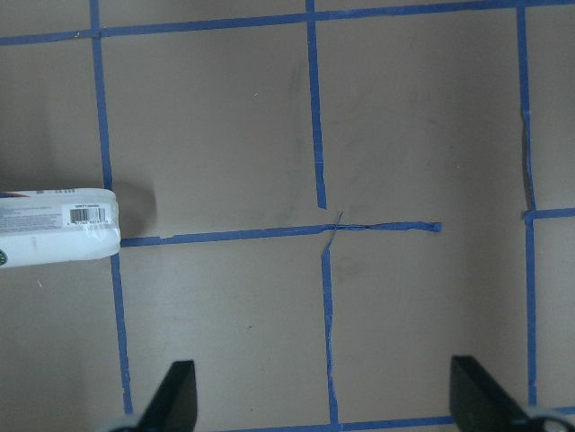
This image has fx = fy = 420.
point-to-point distance the surface at <250, 418>–the surface at <197, 346> - 11 centimeters
lens-to-surface at <485, 157> distance - 48 centimeters
measured depth of the surface at <250, 418> - 50 centimeters
the surface at <416, 113> depth (from camera) - 47 centimeters
straight-line distance the surface at <344, 61> to the surface at <416, 113> - 10 centimeters
the surface at <169, 214> z-depth - 48 centimeters
Euclidean distance the surface at <485, 157> to the surface at <169, 214> - 37 centimeters
the surface at <197, 346> distance to camera - 49 centimeters
